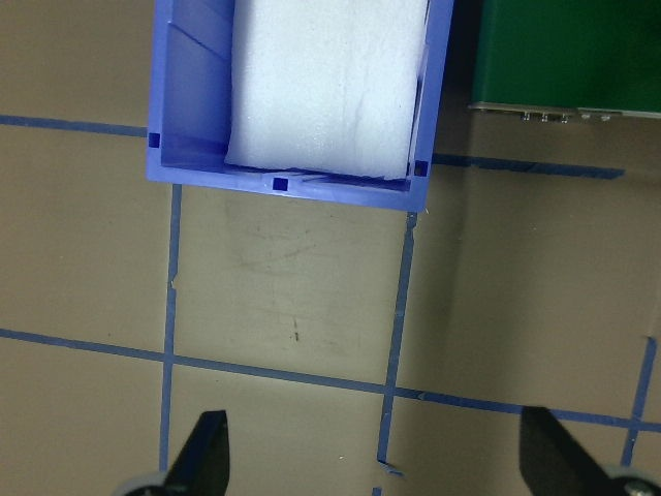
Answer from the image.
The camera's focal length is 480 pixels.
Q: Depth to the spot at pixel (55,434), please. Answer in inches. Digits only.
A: 21.5
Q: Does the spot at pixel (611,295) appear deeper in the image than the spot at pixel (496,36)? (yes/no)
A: Yes.
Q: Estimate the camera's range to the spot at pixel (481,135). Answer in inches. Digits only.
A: 17.3
